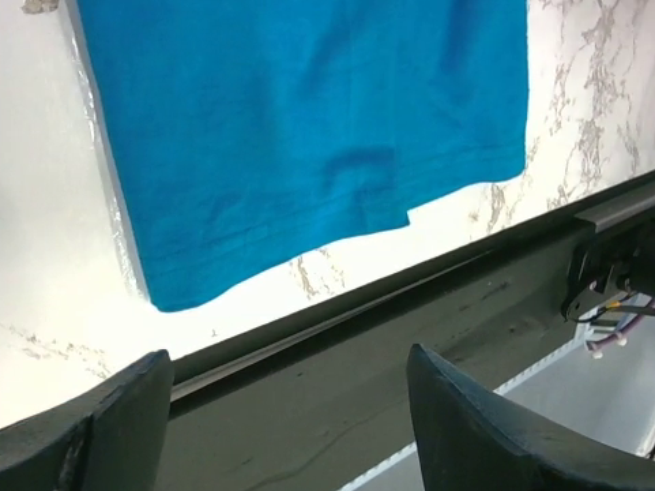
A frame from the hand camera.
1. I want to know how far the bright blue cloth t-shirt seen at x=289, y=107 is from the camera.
211 mm
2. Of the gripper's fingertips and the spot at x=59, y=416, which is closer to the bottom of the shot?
the spot at x=59, y=416
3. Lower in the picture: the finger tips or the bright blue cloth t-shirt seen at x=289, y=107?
the finger tips
